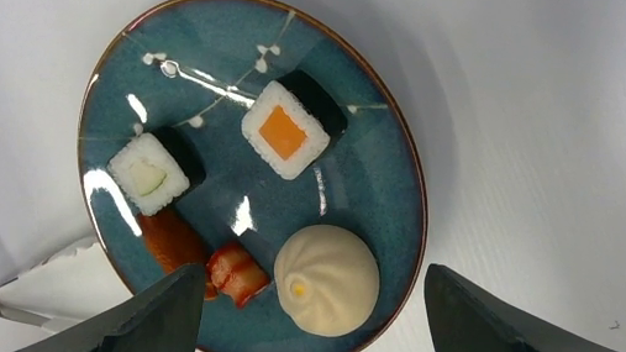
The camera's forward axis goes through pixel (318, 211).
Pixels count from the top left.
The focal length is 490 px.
Tell me the x, y, z offset in inches from the gripper's fingertips to the food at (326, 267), along camera axes x right, y down, z forward.
(0.2, 0.3, 3.4)
